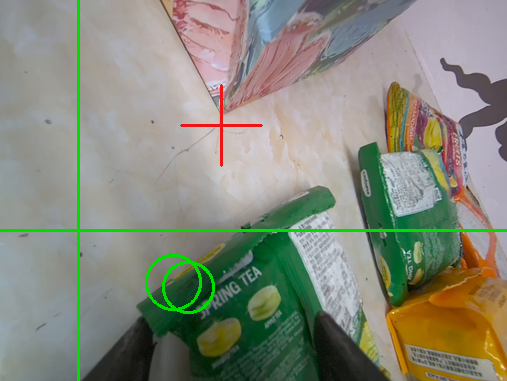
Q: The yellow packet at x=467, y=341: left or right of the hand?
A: right
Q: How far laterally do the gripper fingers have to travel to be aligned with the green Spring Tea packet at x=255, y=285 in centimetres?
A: 1.1 right
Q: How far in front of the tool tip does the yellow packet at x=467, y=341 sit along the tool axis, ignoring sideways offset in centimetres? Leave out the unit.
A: 3.8
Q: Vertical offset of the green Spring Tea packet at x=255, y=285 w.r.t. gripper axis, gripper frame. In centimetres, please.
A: 1.4 up
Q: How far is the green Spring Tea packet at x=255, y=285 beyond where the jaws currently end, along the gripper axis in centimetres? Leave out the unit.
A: 0.7
